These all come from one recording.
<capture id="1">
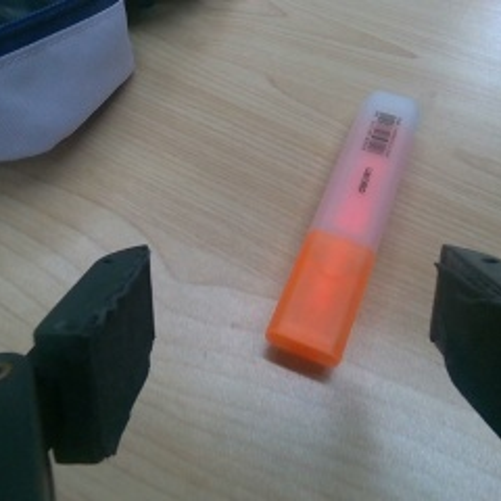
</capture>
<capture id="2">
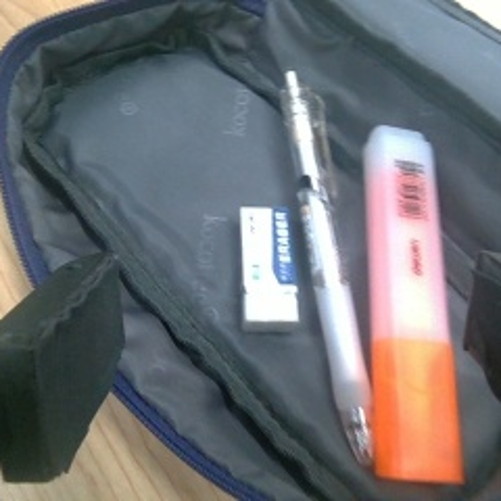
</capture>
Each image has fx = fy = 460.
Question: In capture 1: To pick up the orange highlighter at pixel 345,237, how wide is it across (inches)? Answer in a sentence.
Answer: The real-world width of the orange highlighter at pixel 345,237 is close to 0.9 in.

